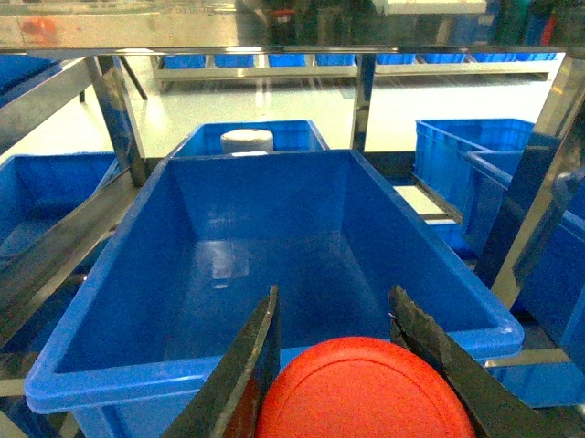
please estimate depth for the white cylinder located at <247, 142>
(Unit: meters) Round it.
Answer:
around 0.97 m
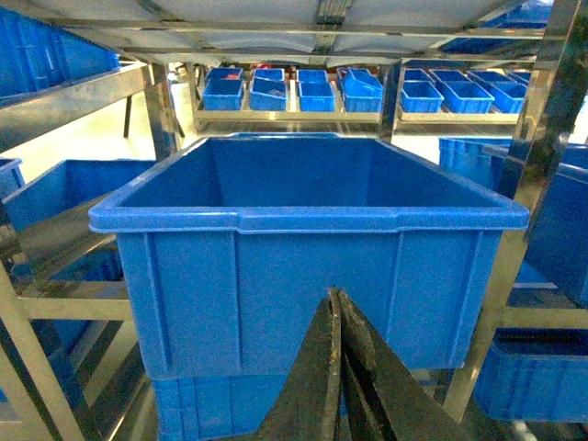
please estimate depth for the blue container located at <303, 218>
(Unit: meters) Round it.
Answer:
around 0.28 m
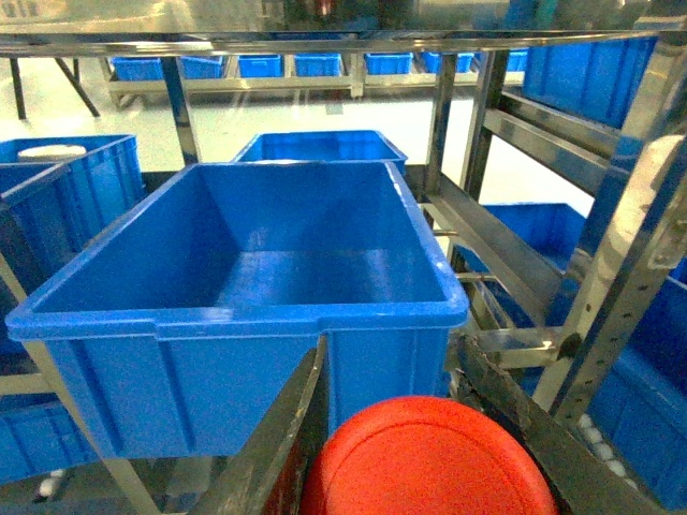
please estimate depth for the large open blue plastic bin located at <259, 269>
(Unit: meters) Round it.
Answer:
around 0.75 m
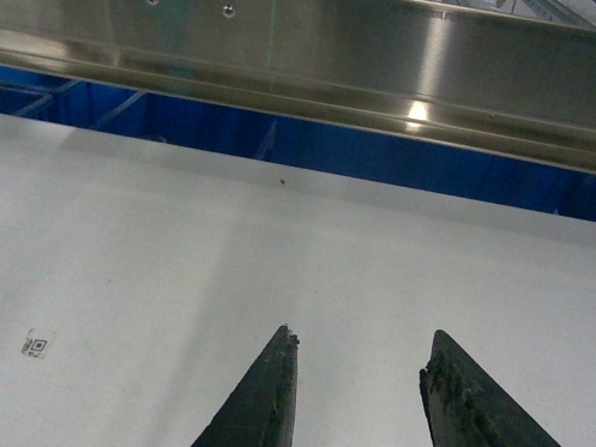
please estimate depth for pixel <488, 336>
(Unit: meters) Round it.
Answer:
around 0.35 m
